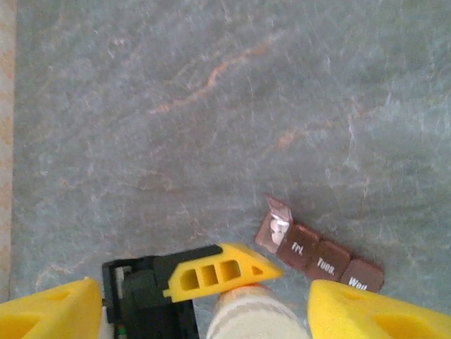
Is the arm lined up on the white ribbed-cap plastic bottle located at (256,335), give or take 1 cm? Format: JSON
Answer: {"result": false}
